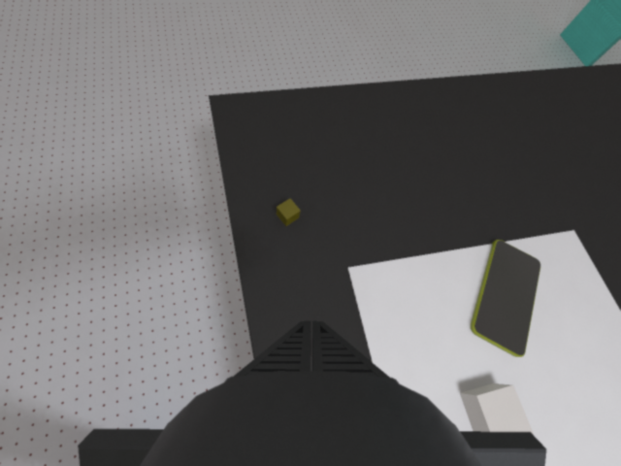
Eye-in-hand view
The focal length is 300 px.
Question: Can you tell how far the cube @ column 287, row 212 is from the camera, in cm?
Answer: approx. 39.6 cm

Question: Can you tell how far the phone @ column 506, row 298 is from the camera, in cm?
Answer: approx. 40.1 cm

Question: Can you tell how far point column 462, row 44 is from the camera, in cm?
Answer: approx. 185.2 cm

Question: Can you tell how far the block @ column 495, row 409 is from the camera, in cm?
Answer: approx. 32.1 cm

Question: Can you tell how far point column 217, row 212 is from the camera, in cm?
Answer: approx. 119.1 cm

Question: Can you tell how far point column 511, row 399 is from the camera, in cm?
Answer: approx. 32.7 cm

